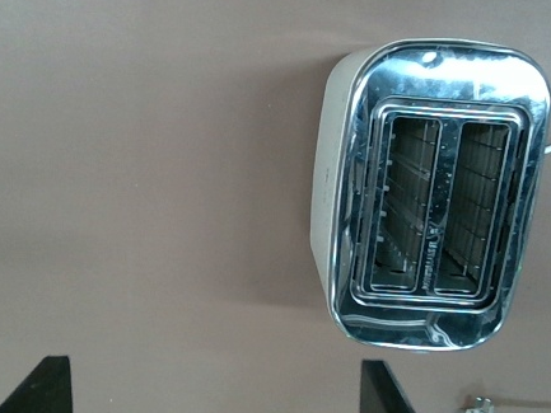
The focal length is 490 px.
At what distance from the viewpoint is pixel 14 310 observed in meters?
0.591

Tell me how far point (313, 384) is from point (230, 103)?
36.5cm

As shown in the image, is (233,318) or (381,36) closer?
(381,36)

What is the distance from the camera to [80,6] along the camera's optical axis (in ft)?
1.650

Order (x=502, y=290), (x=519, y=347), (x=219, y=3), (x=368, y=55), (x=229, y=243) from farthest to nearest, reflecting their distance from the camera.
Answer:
(x=519, y=347) → (x=229, y=243) → (x=219, y=3) → (x=502, y=290) → (x=368, y=55)

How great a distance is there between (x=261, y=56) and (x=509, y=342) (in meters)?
0.460

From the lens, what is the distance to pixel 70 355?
0.610m

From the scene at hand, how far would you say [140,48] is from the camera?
517mm

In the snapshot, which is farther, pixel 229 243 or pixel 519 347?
pixel 519 347

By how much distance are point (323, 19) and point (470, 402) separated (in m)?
0.507

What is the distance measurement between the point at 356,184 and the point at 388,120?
0.054m

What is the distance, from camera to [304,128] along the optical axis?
0.546 metres

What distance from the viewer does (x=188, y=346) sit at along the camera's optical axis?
2.008 ft

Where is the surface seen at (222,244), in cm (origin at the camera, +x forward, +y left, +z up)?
(57.8, 6.3, -4.5)

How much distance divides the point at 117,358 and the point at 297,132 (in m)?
0.358

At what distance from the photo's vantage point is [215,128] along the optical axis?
543mm

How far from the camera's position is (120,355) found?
0.612 metres

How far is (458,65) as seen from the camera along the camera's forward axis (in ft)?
1.170

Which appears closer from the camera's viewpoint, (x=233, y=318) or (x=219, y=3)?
(x=219, y=3)

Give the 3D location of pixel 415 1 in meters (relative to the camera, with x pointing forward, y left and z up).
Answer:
(0.516, -0.147, 0.215)

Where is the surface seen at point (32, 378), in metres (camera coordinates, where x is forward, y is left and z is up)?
(0.132, 0.066, -0.047)

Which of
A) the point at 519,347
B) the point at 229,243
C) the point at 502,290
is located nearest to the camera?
the point at 502,290

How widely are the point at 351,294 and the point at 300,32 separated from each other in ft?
0.927
